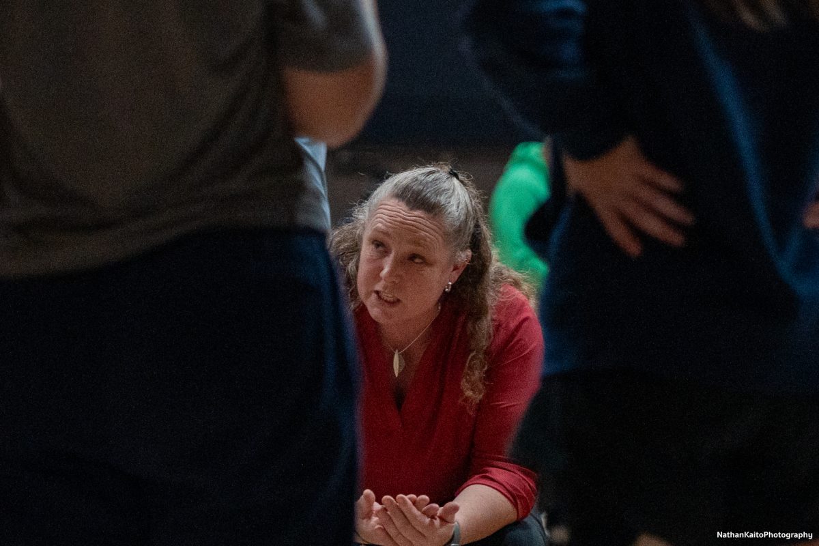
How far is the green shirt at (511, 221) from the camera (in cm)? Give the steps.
Edge pixels: (538, 141), (535, 288)
Physical size ≈ 22.7 cm
Apparent size = √((538 - 535)² + (288 - 141)²) = 147 px
Focal length ≈ 4900 px
Depth = focal length × physical size / apparent size = 4900 × 22.7 / 147 = 756.7 cm
